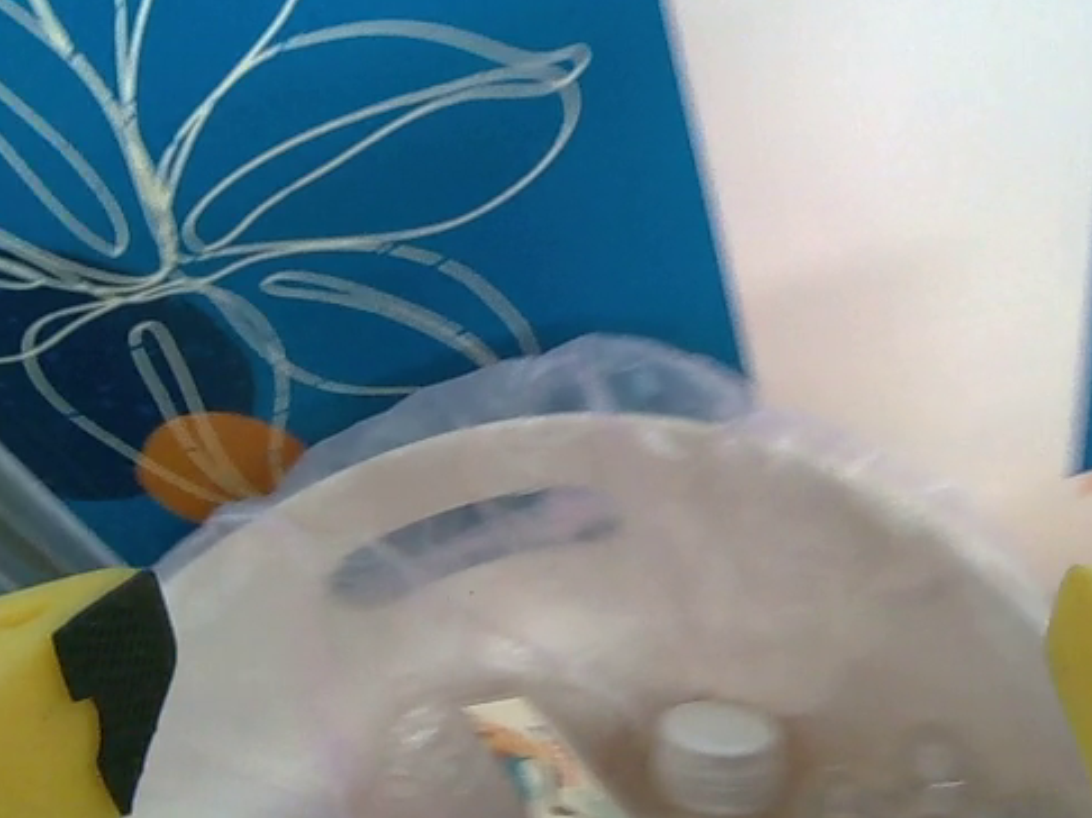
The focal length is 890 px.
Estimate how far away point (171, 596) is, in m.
0.224
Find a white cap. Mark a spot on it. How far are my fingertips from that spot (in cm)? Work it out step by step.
Where the fingertips would meet: pixel (607, 613), depth ≈ 9.4 cm
White cap: pixel (717, 758), depth ≈ 27.2 cm
Forward = object depth - fingertip depth = 27.2 - 9.4 = 17.8 cm
Right of the fingertips ≈ 3.7 cm
Down from the fingertips ≈ 11.2 cm
Total distance = √(forward² + right² + down²) = √(17.8² + 3.7² + 11.2²) = 21.4 cm
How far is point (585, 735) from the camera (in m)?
0.287
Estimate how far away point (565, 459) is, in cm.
24.1
